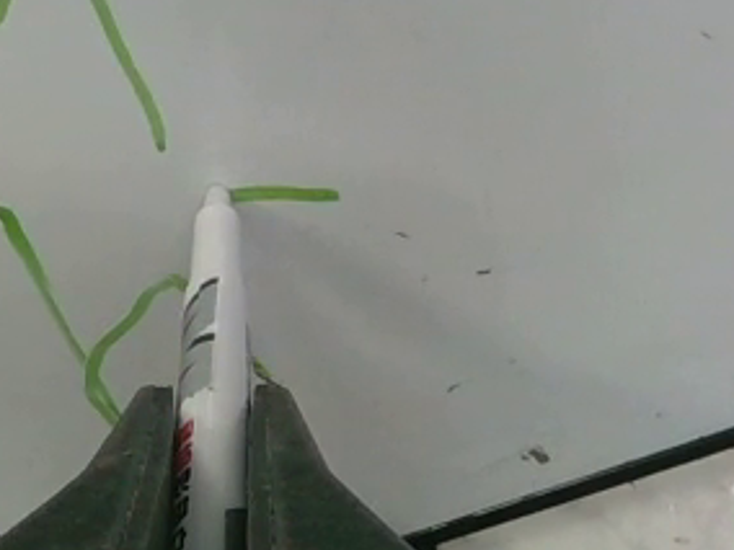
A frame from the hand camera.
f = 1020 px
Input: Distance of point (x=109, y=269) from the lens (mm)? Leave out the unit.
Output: 182
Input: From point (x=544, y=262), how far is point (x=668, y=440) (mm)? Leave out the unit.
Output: 59
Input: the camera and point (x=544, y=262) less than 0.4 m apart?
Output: yes
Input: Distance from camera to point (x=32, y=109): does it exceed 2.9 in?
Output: yes
